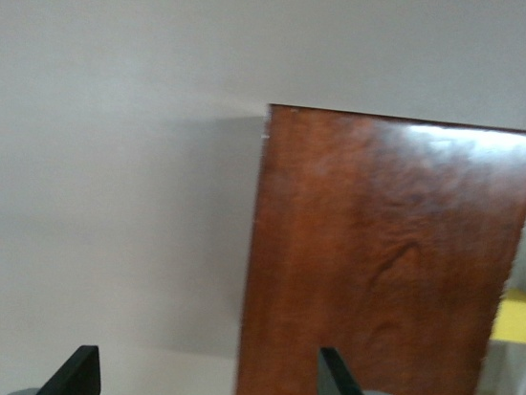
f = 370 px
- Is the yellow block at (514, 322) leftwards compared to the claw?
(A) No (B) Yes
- A
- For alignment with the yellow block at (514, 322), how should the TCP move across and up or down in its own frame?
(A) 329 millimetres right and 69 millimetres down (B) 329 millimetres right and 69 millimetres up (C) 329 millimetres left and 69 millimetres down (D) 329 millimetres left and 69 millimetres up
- A
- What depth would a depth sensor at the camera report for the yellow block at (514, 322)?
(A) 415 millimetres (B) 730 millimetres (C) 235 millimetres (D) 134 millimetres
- A
